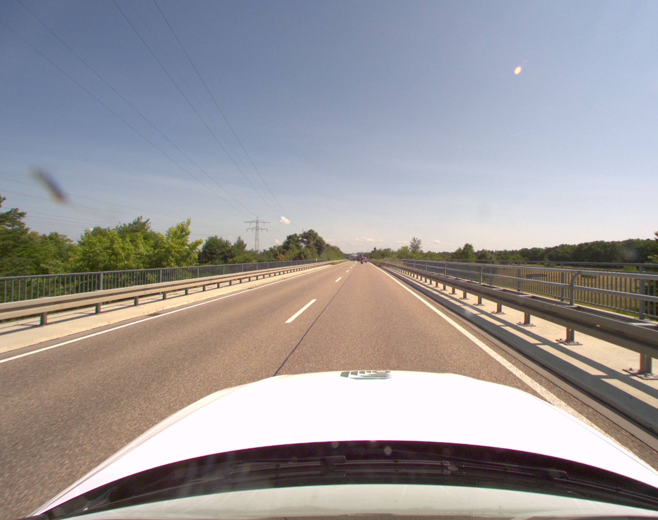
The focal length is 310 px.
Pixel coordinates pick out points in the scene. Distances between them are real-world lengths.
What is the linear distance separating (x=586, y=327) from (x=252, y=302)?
9247mm

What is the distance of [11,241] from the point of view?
29.5m

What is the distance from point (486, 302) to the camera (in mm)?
8724

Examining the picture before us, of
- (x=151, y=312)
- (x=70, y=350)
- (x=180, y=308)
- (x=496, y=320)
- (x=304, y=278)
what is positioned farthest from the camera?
(x=304, y=278)

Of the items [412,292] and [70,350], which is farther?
[412,292]

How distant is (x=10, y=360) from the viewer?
5.37 metres

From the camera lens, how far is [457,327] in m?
6.08

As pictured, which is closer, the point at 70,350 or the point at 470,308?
the point at 70,350

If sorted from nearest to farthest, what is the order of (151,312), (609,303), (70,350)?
(70,350)
(609,303)
(151,312)

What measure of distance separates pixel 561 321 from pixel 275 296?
996 centimetres

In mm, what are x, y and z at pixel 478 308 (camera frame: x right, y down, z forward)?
(4004, 1277, 7805)

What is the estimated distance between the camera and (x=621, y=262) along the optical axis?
6.38 m

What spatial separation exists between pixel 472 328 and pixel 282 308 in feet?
18.1

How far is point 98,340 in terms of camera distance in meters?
6.39

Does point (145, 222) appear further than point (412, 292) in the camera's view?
Yes

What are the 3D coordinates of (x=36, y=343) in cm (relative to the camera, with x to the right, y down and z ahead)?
(-531, 150, 627)

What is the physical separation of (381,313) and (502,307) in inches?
129

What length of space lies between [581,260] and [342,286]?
10.2m

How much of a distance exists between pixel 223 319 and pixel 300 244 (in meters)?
66.5

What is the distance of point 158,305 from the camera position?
33.1ft

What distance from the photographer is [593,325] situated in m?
3.73

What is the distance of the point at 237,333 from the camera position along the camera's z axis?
6.45m

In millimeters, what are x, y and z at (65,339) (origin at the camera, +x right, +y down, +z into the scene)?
(-5102, 1536, 6628)
